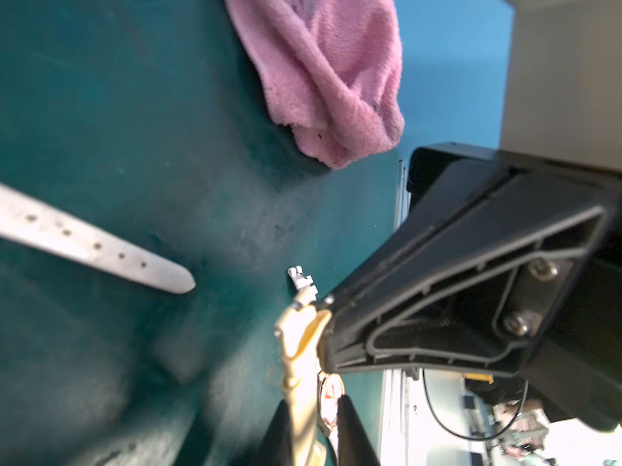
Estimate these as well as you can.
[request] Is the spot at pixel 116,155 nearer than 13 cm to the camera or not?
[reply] Yes.
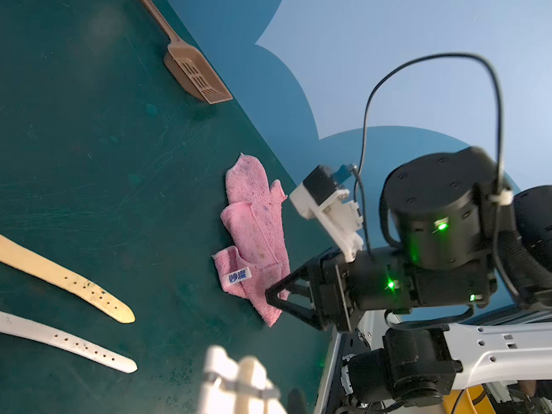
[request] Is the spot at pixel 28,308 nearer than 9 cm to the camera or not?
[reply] No.
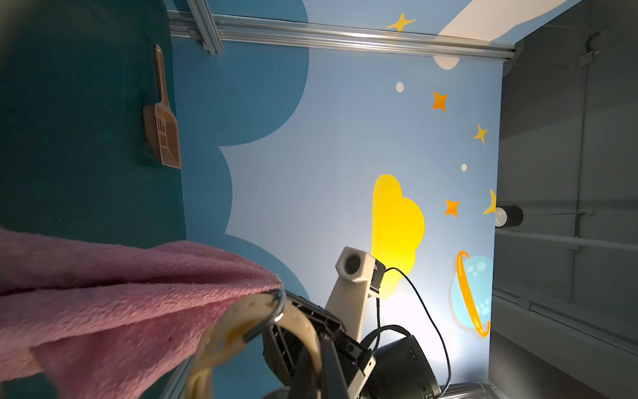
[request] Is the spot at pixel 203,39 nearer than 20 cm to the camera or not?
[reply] No.
